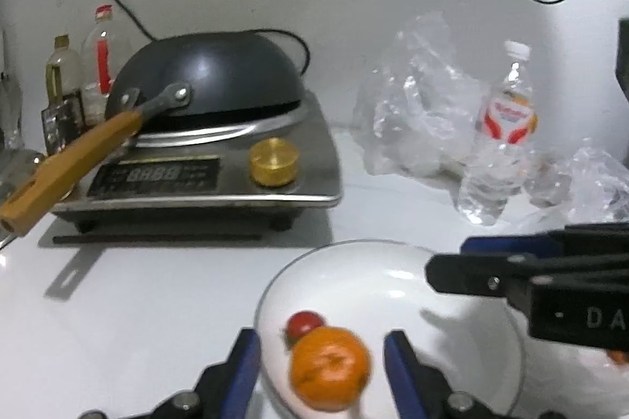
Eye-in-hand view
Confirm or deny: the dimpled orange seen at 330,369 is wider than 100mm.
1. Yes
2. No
2.
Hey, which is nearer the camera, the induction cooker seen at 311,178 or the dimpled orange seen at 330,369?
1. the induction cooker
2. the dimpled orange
2.
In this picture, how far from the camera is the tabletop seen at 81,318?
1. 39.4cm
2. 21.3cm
2.
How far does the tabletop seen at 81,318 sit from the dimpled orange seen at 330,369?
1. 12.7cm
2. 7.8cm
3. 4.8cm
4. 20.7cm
4.
